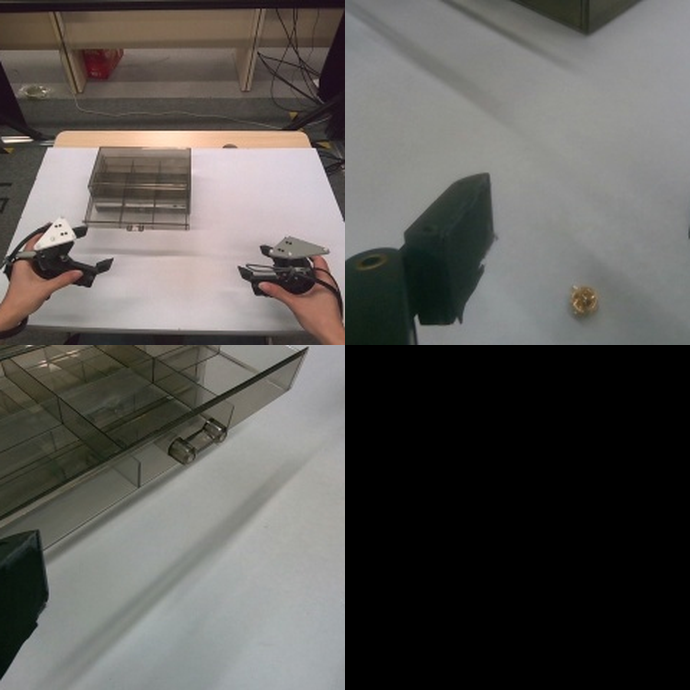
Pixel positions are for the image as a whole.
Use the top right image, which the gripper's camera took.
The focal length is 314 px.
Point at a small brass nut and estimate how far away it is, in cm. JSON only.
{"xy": [584, 300], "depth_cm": 13.8}
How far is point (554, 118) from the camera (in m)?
0.208
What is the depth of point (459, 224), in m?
0.073
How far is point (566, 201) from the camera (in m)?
0.172
